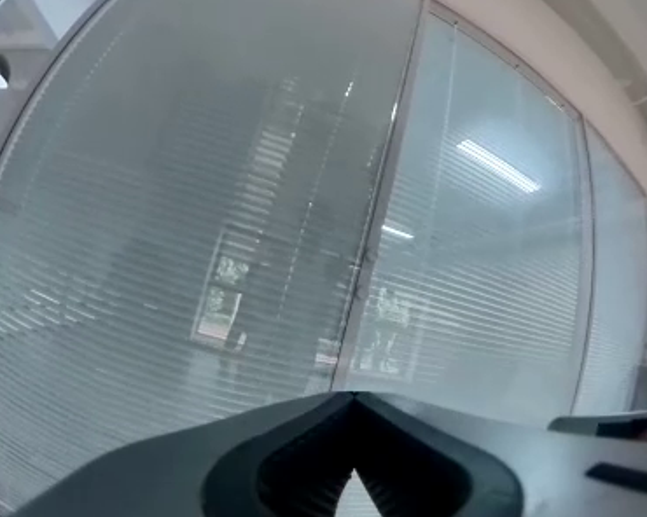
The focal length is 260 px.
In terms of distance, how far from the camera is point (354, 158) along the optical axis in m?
0.707

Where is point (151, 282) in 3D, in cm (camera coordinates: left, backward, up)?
(40.5, -57.0, -5.5)

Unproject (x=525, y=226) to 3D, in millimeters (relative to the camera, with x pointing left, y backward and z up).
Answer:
(-764, -833, 126)

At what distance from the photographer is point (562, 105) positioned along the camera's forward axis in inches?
40.62

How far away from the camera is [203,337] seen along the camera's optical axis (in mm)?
583

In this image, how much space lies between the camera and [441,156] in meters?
0.775

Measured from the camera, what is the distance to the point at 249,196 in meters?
0.639

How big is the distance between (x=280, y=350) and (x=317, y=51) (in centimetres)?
89.6

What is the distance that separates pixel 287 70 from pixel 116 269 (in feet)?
2.343

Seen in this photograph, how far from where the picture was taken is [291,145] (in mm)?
673

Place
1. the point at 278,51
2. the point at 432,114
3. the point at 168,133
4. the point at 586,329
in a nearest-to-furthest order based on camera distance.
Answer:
the point at 168,133 → the point at 278,51 → the point at 432,114 → the point at 586,329

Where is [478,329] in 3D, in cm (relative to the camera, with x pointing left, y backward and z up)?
(-48.9, -73.8, -22.8)

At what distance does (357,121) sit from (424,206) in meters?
0.323

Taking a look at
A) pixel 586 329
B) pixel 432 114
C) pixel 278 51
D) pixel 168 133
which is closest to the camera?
pixel 168 133

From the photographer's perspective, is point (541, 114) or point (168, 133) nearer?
point (168, 133)

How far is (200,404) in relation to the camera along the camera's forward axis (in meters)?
0.563

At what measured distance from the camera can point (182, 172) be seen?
0.610 metres

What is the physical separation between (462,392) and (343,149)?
0.821 metres

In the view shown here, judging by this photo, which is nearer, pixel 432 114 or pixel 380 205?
pixel 380 205

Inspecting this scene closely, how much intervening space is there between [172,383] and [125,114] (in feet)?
2.317

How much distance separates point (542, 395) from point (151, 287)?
139.1cm

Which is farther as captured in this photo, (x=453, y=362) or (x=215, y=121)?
(x=453, y=362)

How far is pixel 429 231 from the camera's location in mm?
735
